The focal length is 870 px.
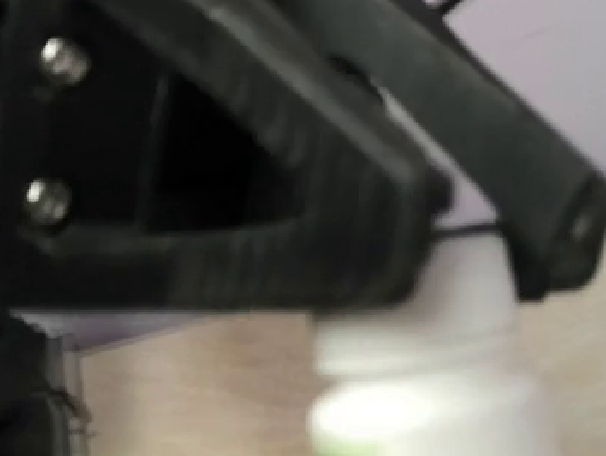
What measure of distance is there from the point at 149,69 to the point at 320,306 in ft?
0.164

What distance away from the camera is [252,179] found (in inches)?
6.08

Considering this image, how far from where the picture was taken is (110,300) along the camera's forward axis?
0.120m

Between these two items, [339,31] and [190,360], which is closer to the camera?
[339,31]

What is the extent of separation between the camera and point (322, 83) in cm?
9.6

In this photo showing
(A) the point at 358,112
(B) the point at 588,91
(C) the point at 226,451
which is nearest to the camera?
(A) the point at 358,112

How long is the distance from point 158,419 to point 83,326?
18.5 centimetres

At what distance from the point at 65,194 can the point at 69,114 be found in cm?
1.2

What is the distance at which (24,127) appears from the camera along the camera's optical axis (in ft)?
0.407

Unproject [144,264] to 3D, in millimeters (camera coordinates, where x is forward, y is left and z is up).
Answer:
(115, 21, -5)

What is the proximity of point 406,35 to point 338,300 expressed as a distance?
0.050 m

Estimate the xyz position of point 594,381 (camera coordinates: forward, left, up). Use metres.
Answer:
(0.609, -0.208, -0.110)

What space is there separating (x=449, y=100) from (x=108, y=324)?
28.25 inches

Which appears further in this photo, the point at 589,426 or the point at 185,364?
the point at 185,364

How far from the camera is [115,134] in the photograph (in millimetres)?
127

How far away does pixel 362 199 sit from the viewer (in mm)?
89

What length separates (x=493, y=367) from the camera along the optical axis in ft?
0.319

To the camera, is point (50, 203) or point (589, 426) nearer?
point (50, 203)

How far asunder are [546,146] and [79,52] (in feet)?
0.215

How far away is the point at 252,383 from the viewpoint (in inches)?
26.71

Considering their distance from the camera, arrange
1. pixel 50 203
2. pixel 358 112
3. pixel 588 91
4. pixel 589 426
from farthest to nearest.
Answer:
pixel 588 91
pixel 589 426
pixel 50 203
pixel 358 112

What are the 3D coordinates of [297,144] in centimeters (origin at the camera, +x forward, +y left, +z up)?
(9.6, 0.1, 0.9)

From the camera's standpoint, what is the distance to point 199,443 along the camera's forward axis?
618 mm
